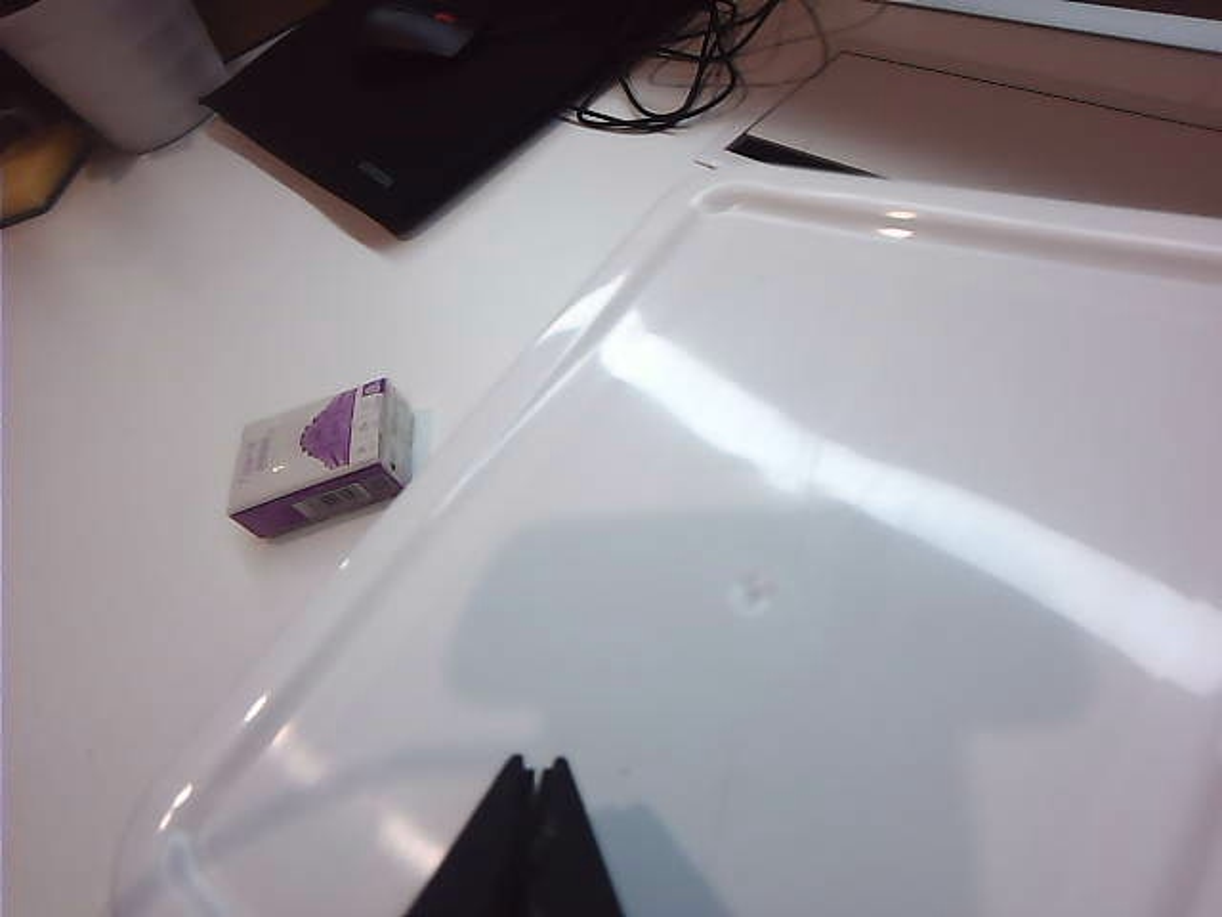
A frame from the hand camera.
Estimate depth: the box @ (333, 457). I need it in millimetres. 375 millimetres
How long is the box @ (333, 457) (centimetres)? 8.1 centimetres
